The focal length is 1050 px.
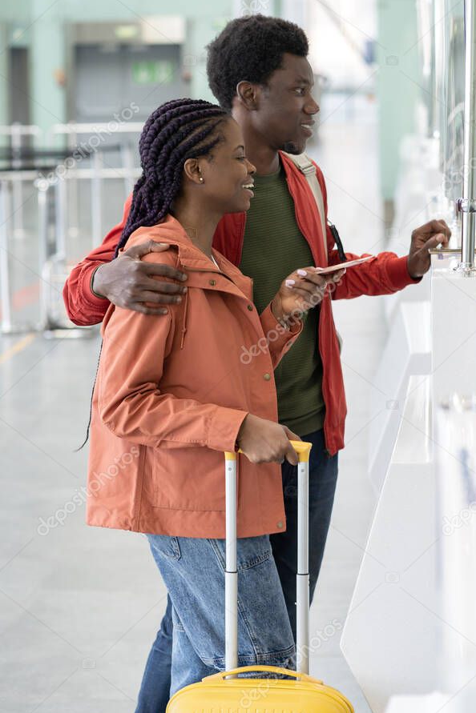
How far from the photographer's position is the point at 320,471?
2.43 meters

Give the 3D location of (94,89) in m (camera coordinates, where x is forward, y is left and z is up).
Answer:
(18.94, 2.56, 4.80)

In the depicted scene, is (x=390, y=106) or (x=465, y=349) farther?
(x=390, y=106)

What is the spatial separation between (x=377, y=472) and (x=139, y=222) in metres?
1.89

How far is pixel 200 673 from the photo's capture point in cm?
206

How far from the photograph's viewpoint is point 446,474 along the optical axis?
5.67 feet

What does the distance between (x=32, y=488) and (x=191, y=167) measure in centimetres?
330

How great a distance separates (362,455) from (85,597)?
2013mm

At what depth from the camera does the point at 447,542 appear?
1684 mm

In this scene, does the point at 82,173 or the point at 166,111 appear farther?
the point at 82,173

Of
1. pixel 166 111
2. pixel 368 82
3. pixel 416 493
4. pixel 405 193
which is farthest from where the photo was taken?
pixel 368 82

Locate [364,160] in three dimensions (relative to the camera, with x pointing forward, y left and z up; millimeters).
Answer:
(20924, -2507, 3899)

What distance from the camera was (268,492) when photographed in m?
1.97

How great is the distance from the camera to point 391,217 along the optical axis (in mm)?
13033

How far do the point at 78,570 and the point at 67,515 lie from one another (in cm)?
59

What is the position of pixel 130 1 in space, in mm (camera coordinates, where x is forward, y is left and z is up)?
(17052, 1739, 5741)

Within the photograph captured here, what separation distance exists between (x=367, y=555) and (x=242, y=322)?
964 mm

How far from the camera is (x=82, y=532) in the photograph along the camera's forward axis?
444cm

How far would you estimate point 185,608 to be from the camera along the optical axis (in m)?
2.00

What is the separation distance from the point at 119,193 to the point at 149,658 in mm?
15853

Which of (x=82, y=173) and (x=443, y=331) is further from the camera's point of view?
(x=82, y=173)

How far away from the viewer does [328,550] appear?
4.20 metres

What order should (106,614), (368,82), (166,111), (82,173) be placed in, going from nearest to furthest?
1. (166,111)
2. (106,614)
3. (82,173)
4. (368,82)
